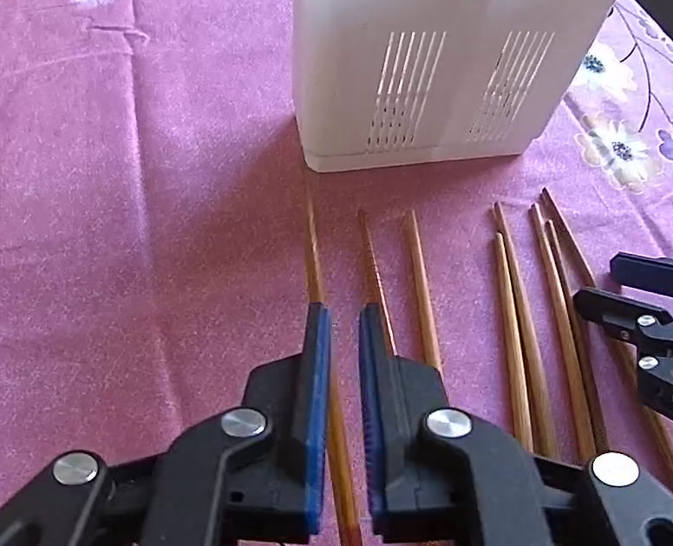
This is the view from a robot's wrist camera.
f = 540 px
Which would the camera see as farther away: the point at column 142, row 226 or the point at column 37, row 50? The point at column 37, row 50.
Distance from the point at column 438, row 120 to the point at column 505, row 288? That's roughly 8.7 centimeters.
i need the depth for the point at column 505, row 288 Around 24.9 centimeters.
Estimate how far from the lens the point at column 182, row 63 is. Its depth is about 30.2 centimeters.
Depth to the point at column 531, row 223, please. Somewhere near 27.1 centimeters.
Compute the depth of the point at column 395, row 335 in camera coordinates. Around 23.9 centimeters.
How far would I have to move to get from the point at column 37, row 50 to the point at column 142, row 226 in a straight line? 17.4 centimeters or so.
